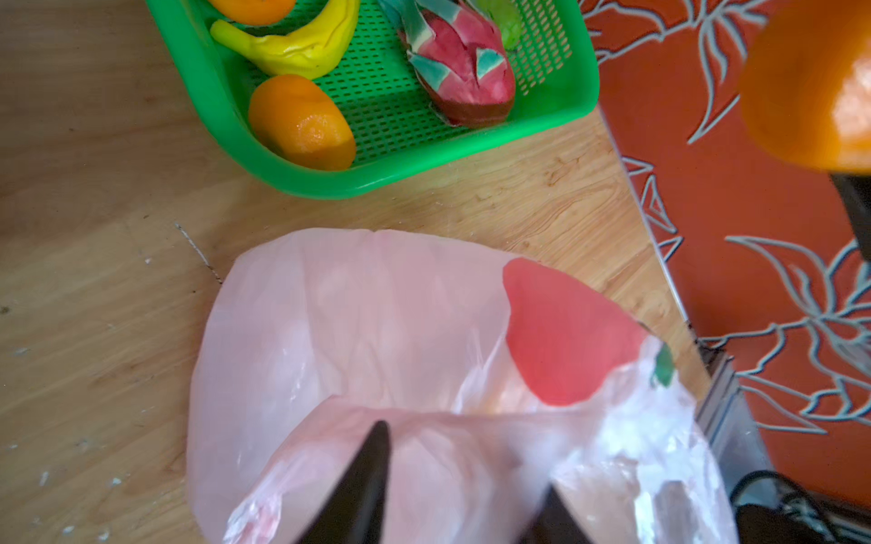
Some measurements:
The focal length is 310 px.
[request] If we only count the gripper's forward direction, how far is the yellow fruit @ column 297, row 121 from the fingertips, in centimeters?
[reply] 16.3 cm
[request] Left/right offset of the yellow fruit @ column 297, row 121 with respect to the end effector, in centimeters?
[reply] Left: 9.4 cm
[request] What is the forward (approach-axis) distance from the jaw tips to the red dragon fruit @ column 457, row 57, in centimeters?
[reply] 25.8 cm
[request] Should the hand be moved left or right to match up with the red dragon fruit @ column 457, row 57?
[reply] Right
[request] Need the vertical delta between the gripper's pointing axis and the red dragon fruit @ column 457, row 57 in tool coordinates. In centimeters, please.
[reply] Up: 11.8 cm
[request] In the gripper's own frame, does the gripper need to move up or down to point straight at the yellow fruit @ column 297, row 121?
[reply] Up
